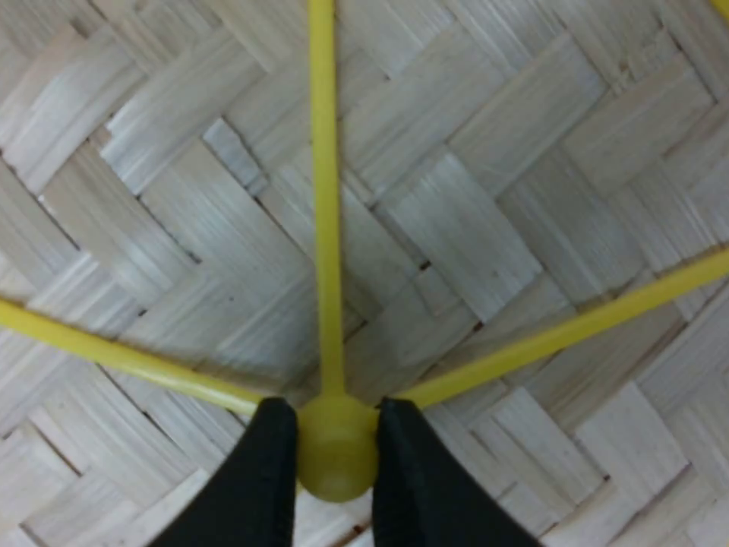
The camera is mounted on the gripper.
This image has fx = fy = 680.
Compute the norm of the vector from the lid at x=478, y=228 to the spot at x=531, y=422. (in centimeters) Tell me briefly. 4cm or so.
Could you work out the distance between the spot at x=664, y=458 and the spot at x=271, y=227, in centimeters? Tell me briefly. Just about 9cm.
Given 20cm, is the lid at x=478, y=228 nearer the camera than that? yep
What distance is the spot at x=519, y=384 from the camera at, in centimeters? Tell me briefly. It's about 14cm away.
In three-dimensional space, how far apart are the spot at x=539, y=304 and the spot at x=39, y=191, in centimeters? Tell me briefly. Looks like 9cm.
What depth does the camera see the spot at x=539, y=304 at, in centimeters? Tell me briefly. It's about 13cm away.
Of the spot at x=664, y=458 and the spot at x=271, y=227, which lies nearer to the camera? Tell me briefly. The spot at x=271, y=227 is the nearer one.
